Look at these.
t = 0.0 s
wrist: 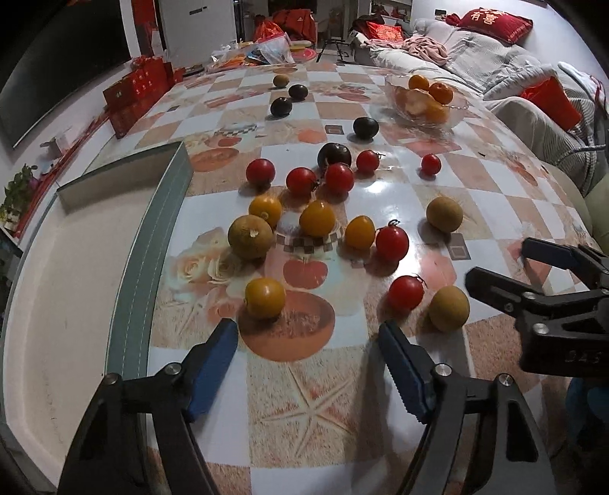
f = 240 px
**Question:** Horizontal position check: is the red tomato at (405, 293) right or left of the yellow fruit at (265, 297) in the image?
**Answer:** Right.

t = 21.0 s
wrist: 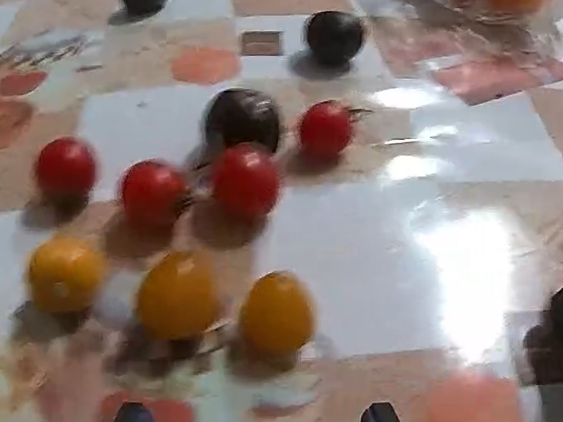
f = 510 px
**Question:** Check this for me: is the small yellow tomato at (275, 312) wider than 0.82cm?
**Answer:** Yes.

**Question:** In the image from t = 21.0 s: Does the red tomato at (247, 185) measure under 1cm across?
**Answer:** No.

